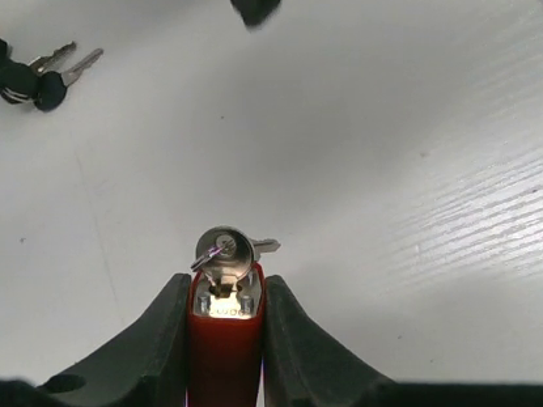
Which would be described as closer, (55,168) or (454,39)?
(454,39)

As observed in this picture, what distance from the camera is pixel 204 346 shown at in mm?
115

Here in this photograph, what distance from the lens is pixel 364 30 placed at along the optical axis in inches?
9.47

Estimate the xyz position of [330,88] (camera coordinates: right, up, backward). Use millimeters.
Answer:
(27, 54, -243)

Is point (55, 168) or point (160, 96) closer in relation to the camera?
point (160, 96)

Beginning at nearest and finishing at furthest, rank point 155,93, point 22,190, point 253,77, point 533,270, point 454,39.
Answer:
1. point 533,270
2. point 454,39
3. point 253,77
4. point 155,93
5. point 22,190

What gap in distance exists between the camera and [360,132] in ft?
0.769

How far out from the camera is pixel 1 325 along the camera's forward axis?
29.6cm

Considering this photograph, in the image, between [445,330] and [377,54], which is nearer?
[445,330]

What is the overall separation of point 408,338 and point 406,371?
0.044 ft

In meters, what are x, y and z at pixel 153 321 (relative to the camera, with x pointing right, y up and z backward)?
(-0.024, -0.024, -0.103)

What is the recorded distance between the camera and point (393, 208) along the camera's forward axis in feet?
0.736

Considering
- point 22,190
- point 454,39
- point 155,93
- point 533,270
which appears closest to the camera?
point 533,270

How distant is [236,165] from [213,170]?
1.3cm

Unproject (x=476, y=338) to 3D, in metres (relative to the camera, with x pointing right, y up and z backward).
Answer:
(0.081, -0.054, -0.205)

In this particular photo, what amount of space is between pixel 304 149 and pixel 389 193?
45 millimetres

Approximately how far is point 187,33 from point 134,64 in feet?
0.120

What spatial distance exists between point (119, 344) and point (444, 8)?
205 mm

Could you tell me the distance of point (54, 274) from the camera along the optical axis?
286 millimetres

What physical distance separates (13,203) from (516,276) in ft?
0.907

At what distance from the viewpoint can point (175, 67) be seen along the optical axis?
0.904ft

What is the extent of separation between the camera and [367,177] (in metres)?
0.230

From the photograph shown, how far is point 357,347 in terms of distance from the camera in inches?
8.70
